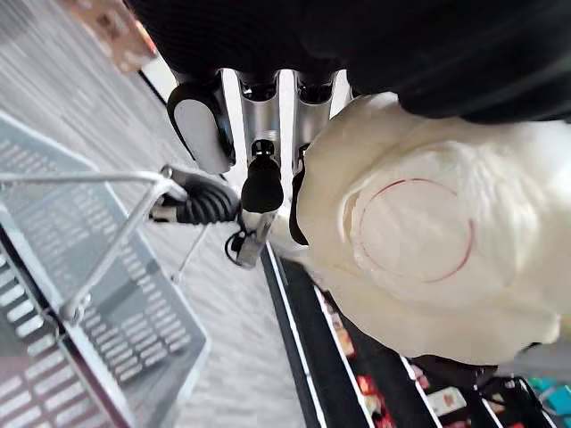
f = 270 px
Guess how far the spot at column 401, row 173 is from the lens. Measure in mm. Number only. 65
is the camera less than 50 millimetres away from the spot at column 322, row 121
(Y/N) N
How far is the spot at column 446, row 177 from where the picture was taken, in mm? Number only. 61
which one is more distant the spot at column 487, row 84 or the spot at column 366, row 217 spot at column 366, row 217
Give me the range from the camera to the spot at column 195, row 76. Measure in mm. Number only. 83
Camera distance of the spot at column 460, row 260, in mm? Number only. 65
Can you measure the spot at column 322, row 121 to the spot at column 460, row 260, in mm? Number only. 71
